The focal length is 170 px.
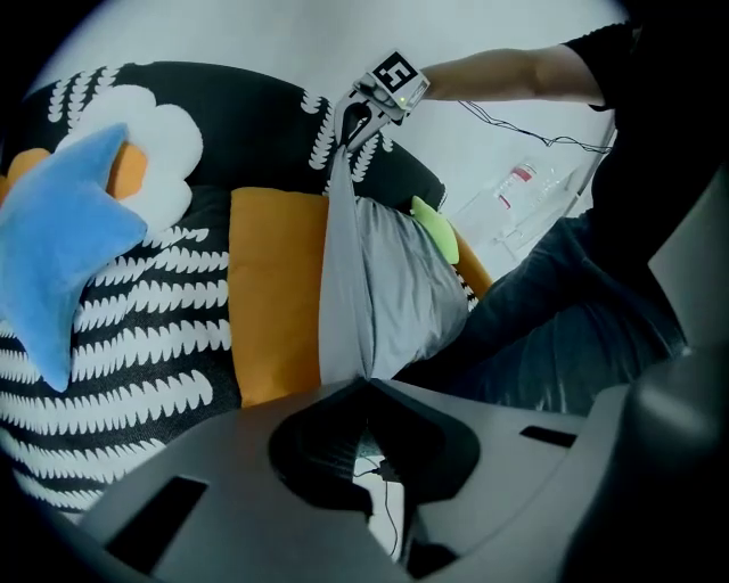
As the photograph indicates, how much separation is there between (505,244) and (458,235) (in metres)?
1.597

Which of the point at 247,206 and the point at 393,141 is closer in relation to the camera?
the point at 247,206

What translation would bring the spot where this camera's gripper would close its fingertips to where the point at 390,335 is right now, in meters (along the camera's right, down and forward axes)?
(0.027, 0.003, 0.121)

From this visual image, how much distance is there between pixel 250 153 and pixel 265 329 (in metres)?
0.394

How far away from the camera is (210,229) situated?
245 mm

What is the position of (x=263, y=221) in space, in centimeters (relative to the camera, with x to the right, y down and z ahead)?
(-15.8, -11.4, 23.5)

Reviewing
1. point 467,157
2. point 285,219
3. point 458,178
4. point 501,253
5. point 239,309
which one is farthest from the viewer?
point 501,253

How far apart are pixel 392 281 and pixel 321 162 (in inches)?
15.01

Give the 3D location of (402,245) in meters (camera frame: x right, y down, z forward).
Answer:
(0.072, -0.094, 0.318)

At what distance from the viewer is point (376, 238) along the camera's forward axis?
0.954 feet

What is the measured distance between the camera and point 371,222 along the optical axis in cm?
30.7

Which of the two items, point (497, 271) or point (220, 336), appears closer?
point (220, 336)

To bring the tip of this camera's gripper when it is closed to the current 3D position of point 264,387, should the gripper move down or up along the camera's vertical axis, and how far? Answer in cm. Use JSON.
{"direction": "down", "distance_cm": 4.6}

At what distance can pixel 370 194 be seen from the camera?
53.2cm

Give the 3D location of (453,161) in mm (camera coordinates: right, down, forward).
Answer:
(420, -631, 640)

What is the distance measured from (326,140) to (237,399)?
55.0cm

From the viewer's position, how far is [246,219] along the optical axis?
228mm

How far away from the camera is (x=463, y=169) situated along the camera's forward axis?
704 millimetres

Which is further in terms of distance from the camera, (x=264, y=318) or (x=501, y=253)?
(x=501, y=253)

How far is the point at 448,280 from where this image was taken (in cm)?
35.2

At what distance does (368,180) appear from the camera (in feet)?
1.609

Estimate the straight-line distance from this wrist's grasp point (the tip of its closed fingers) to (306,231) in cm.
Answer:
23.7

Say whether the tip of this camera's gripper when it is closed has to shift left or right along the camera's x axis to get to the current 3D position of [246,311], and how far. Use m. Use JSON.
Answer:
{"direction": "left", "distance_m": 0.149}

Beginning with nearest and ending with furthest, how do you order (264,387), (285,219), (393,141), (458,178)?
(264,387) → (285,219) → (393,141) → (458,178)

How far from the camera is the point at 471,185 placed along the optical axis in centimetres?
83.5

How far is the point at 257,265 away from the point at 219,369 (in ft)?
0.468

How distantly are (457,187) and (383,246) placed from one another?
35.33 inches
